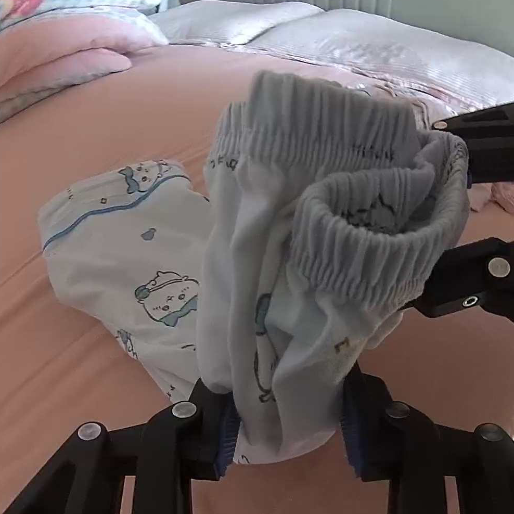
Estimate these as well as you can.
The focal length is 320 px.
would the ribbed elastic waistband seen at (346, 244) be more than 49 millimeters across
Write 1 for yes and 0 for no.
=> 0
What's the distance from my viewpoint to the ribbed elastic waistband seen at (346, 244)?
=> ~60 millimeters
